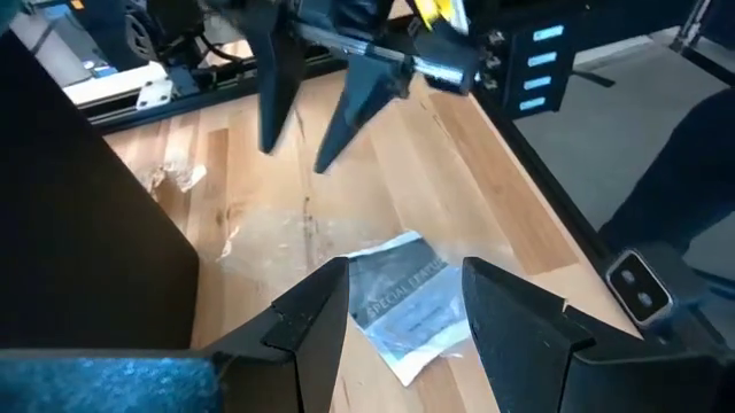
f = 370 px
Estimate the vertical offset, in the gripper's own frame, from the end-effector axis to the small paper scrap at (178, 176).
Down: 62 millimeters
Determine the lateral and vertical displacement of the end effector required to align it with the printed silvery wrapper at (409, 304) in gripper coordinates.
Right: 22 millimeters, down: 125 millimeters
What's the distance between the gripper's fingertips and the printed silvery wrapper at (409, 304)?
Around 211 millimeters
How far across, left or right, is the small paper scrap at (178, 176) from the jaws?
Left: 249 millimeters
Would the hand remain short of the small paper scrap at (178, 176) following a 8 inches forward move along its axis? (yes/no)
Yes
